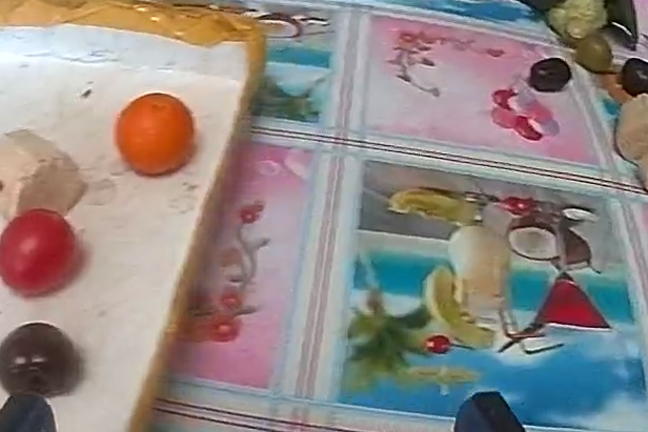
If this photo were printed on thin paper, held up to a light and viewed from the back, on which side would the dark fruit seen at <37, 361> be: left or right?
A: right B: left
A
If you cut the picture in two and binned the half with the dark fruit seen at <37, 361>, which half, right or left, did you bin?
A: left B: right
A
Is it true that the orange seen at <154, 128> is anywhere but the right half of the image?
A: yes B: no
A
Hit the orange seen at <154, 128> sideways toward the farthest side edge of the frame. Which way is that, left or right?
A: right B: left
A
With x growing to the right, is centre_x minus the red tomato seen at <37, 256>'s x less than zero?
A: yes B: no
B
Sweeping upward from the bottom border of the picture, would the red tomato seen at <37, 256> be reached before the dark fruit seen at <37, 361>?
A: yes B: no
B
